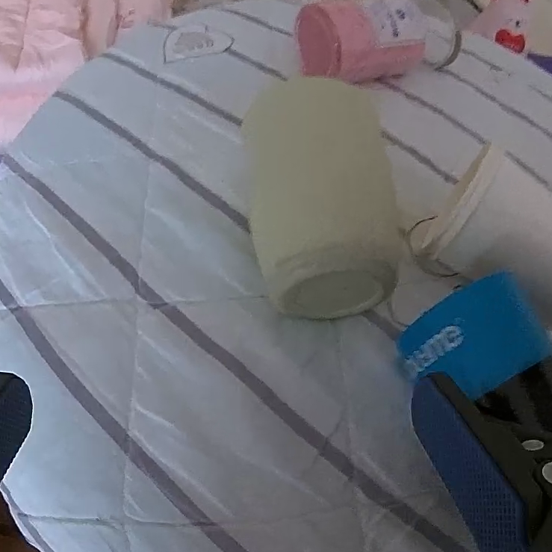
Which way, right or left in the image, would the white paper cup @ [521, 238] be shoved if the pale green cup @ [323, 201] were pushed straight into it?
right
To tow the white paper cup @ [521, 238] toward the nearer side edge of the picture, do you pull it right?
yes
